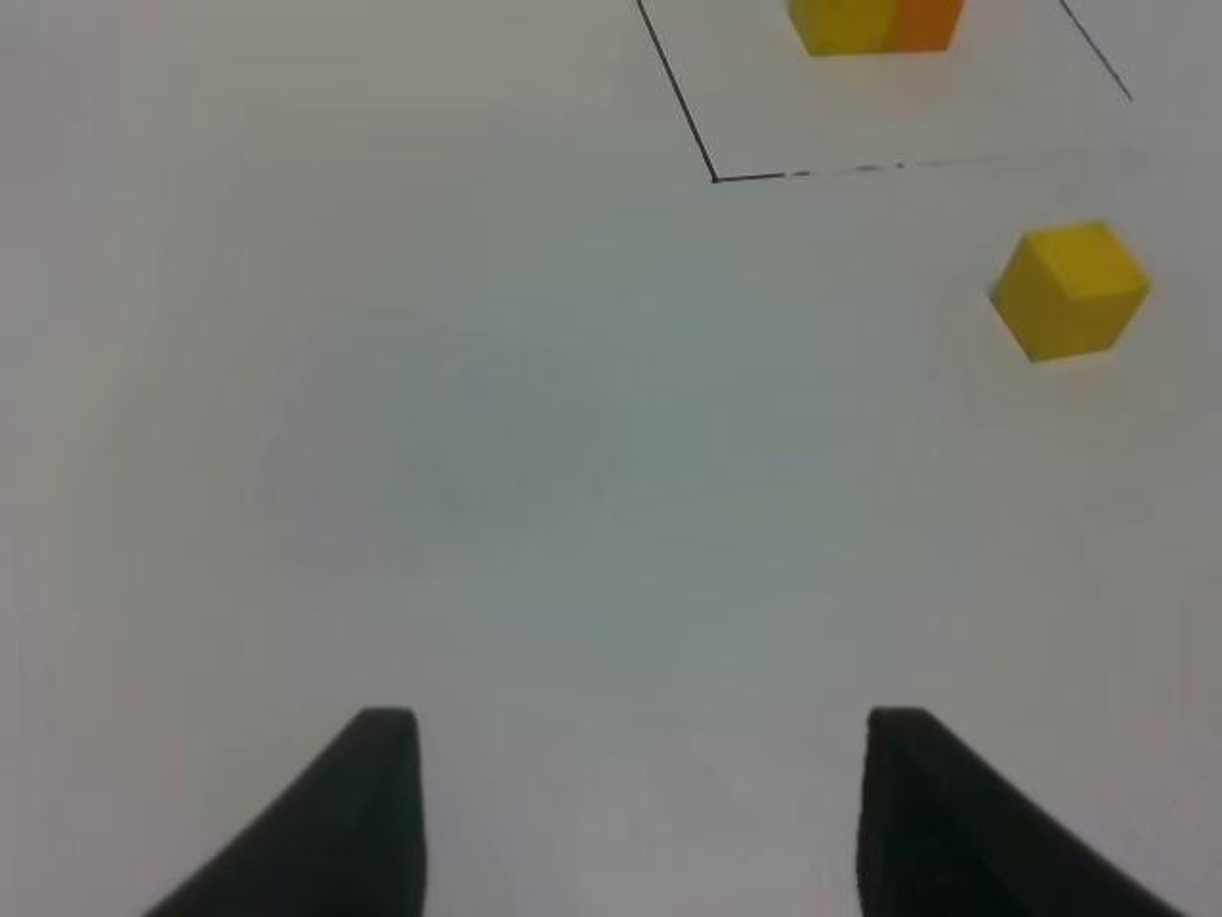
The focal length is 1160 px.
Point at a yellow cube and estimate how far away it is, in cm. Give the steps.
Location: (1070, 287)
Edge pixels: (1028, 234), (1108, 346)
Apparent size = √((1108 - 1028)² + (346 - 234)²) = 138 px
Real size ≈ 5.7 cm
Distance = focal length · real size / apparent size = 1160 · 5.7 / 138 = 47.9 cm
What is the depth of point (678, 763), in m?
0.37
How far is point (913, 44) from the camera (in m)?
0.61
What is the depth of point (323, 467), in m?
0.43
